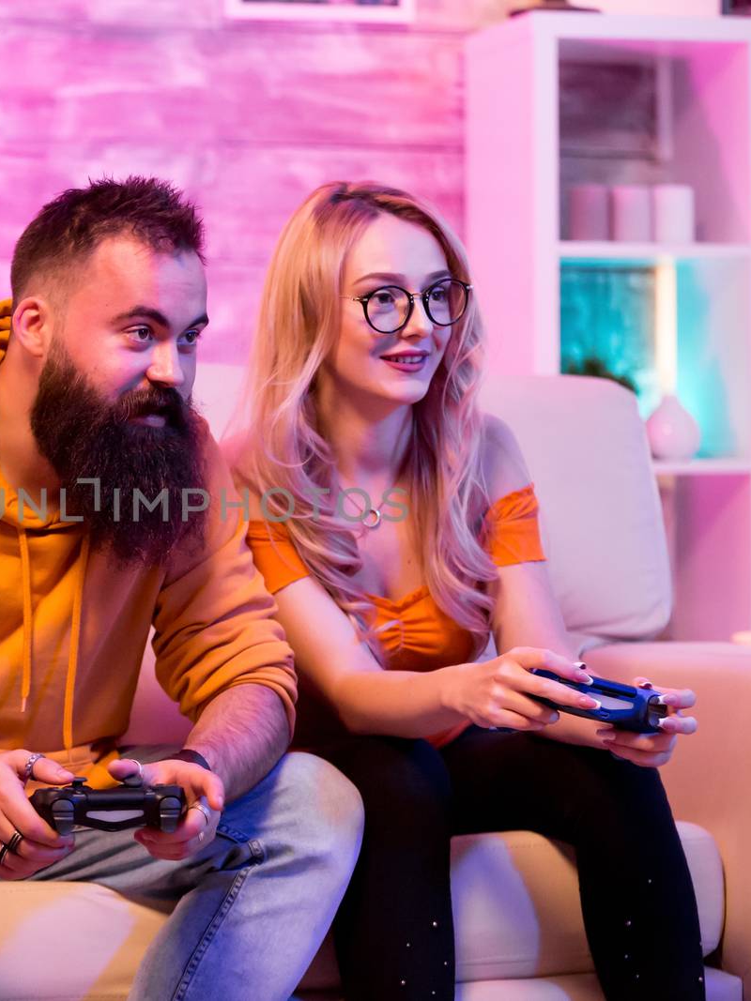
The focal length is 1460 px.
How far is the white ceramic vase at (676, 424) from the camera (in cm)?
293.8
